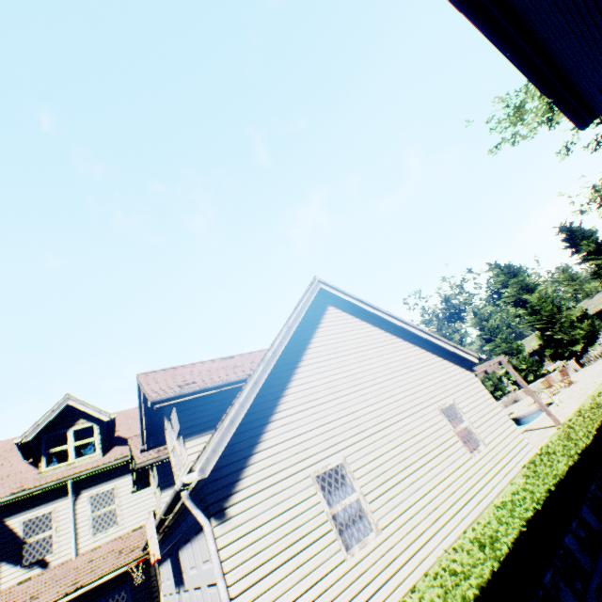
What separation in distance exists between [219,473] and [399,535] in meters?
4.04

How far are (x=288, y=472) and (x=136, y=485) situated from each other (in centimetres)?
934

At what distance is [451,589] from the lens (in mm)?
4703

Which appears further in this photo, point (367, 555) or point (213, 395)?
point (213, 395)

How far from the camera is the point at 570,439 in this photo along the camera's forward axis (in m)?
9.06

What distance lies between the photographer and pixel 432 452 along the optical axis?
8.15m

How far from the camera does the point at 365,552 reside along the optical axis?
5875 millimetres

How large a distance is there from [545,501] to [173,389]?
8055 millimetres

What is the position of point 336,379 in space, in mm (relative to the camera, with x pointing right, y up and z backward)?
(991, -2206, -8453)

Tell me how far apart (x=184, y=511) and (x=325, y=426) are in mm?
3727

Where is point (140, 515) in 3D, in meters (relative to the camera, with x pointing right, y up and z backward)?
(-6.63, -8.88, -12.44)

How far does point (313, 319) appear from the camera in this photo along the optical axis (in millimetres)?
9719

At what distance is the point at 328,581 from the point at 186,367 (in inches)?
252

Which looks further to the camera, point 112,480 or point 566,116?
point 112,480

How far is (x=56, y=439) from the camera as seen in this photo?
14570 mm

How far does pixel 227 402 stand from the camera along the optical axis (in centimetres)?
824

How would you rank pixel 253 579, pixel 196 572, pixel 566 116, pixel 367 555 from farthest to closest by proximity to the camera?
pixel 566 116, pixel 196 572, pixel 367 555, pixel 253 579

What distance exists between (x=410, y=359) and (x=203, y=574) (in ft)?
26.3

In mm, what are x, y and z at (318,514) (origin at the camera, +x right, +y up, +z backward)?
(345, -4243, -5969)

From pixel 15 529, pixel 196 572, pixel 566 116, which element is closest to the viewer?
pixel 196 572

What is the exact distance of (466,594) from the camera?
431cm

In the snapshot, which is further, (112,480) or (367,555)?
(112,480)

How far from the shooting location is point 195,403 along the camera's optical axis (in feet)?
25.8
